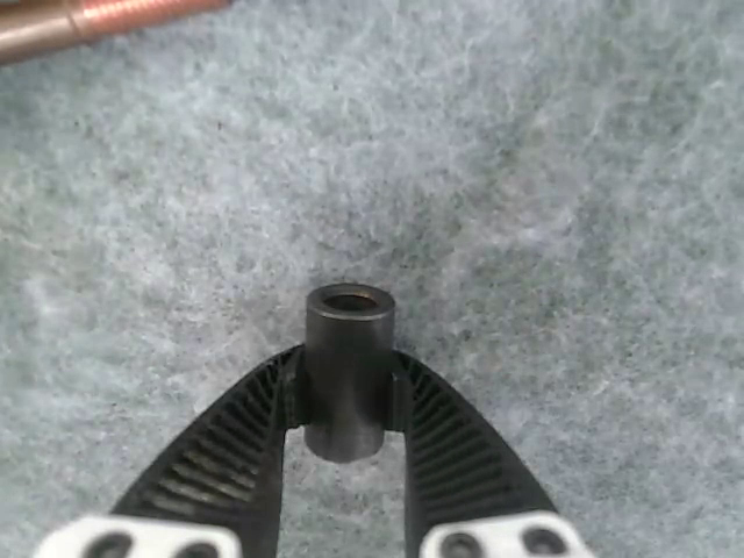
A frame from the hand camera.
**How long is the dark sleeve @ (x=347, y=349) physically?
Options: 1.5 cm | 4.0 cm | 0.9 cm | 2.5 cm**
4.0 cm

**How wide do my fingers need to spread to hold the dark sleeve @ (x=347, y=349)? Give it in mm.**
18 mm

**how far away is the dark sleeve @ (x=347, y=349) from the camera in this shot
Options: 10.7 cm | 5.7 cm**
10.7 cm

